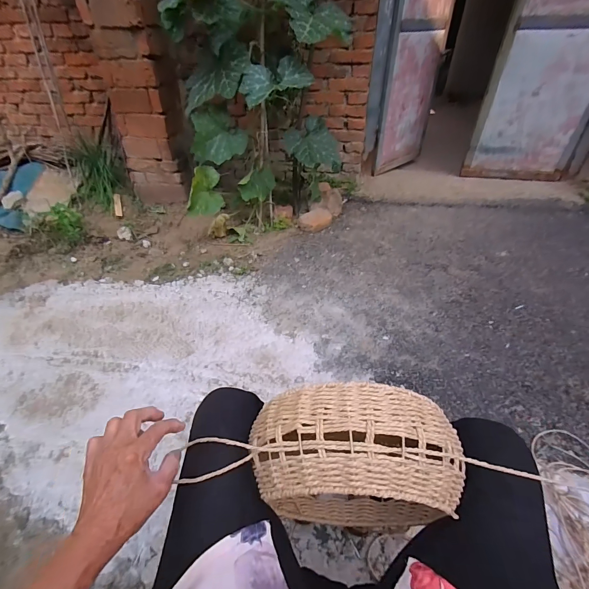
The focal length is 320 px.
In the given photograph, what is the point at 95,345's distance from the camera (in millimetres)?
1213

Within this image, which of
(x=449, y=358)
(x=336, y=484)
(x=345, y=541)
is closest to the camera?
(x=336, y=484)

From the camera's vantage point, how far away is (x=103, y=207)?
2.114 metres

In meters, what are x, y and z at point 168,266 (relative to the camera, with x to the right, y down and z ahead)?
(-0.644, -0.142, 1.633)

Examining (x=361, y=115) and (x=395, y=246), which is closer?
(x=395, y=246)

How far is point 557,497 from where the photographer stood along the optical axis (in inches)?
31.03

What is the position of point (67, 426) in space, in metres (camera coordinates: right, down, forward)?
(-0.681, 0.398, 0.957)

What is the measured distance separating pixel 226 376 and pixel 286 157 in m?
1.735

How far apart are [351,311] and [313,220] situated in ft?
2.365

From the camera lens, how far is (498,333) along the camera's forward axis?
50.16 inches

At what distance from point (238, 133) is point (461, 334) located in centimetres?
134.0

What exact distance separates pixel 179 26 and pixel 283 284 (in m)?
1.145

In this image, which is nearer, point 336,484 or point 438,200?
point 336,484

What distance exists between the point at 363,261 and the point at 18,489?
150.8 centimetres

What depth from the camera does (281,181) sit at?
2312 mm

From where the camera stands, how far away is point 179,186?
2084mm

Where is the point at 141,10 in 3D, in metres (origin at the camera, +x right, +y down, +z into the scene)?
(-0.777, -1.445, 1.623)

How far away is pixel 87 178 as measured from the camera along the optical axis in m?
2.170

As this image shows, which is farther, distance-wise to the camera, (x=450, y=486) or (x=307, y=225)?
(x=307, y=225)

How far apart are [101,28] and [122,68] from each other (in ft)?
0.575

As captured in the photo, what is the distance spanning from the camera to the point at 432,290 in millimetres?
1479

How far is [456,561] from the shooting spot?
1.477 feet

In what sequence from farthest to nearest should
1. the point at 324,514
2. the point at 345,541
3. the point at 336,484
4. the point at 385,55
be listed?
the point at 385,55
the point at 345,541
the point at 324,514
the point at 336,484
